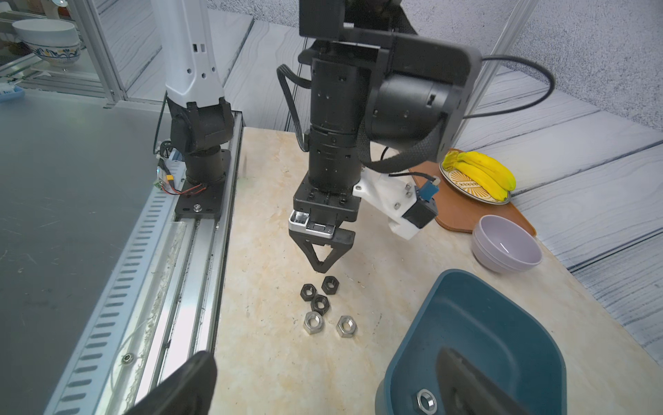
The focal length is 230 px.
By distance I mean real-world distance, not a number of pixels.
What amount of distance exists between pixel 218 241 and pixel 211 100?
0.643 ft

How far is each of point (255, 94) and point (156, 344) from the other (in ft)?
1.889

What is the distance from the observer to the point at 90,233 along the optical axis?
1.059ft

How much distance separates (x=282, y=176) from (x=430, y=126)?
39.1 cm

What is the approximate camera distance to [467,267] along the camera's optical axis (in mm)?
435

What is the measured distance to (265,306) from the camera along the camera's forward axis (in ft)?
1.029

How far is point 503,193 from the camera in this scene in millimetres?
575

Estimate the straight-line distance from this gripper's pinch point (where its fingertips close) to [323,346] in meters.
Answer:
0.221

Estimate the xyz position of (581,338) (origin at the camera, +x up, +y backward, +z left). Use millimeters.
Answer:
(-177, -378, -416)

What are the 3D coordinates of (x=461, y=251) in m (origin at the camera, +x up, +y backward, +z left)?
(-0.055, -0.458, -0.264)

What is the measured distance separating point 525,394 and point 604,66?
63.7 cm

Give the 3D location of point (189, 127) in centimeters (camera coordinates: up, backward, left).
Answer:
(12.8, -33.9, 20.2)

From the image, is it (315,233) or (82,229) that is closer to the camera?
(315,233)

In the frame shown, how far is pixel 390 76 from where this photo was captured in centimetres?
16.1

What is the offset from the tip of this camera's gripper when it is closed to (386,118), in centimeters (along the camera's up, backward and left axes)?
(11.9, -7.2, -4.2)

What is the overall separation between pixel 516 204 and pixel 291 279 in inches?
24.53

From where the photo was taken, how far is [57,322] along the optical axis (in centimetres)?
25.4

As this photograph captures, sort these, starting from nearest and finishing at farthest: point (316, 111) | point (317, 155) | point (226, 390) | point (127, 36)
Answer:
1. point (316, 111)
2. point (317, 155)
3. point (226, 390)
4. point (127, 36)

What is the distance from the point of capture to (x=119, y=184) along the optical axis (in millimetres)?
389

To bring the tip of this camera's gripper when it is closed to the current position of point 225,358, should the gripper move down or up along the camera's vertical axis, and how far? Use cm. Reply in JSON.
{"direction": "down", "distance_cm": 9.5}

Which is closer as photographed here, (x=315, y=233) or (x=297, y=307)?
(x=315, y=233)

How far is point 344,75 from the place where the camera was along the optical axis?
6.82 inches

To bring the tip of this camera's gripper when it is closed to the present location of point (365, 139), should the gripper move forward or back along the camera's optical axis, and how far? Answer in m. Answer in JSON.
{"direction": "forward", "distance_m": 0.100}

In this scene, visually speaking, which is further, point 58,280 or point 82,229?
point 82,229

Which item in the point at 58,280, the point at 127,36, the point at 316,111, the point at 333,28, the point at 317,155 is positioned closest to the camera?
the point at 333,28

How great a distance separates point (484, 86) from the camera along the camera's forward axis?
0.691 meters

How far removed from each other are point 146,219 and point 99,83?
49.3 centimetres
